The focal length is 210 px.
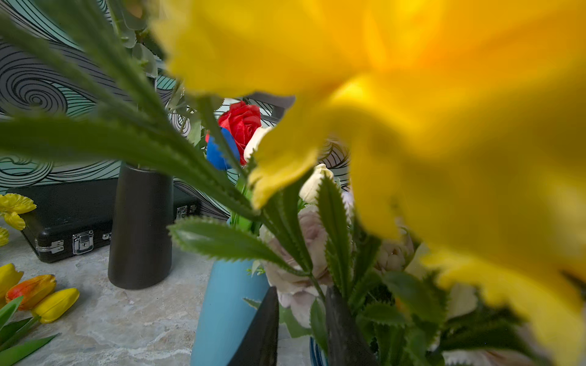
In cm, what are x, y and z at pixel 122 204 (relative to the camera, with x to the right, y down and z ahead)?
(-29.0, 3.6, 33.8)

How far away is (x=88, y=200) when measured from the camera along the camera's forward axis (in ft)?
1.519

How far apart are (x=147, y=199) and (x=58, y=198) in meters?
0.280

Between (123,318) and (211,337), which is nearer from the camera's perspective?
(211,337)

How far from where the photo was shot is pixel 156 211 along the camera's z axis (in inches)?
14.06

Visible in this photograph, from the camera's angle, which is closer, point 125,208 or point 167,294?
point 125,208

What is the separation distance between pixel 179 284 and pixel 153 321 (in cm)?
7.9

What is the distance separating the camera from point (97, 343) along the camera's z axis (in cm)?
29.0

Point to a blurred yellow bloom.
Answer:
(444,127)

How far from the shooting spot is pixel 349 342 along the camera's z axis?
2.51 inches

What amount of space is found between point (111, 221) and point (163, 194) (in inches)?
7.59

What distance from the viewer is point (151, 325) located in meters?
0.330

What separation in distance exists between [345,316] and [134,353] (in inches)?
14.90

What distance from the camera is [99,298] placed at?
1.128 ft

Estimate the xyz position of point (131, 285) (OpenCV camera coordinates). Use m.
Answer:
(-0.301, 0.177, 0.370)

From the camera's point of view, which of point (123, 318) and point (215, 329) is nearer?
point (215, 329)

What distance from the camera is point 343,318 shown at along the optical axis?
0.073 meters

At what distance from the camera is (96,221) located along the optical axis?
1.376 feet
